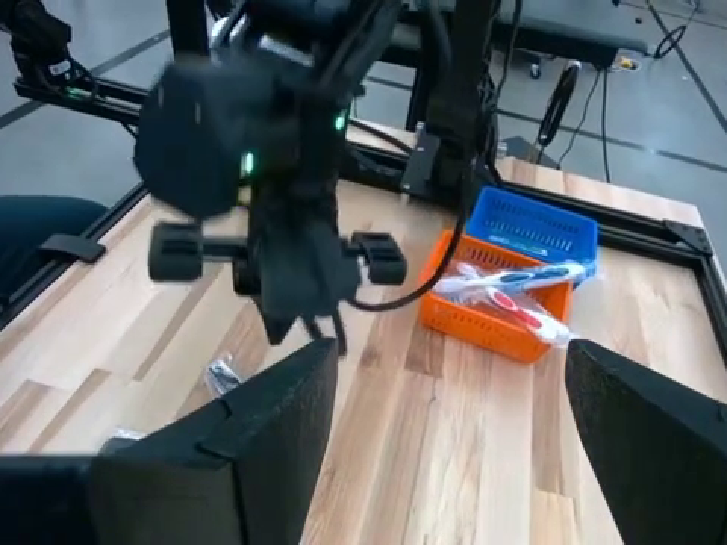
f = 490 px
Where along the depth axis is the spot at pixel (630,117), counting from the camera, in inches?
118.3
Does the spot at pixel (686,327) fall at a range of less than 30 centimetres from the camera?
No.
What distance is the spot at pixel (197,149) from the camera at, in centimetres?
23.7
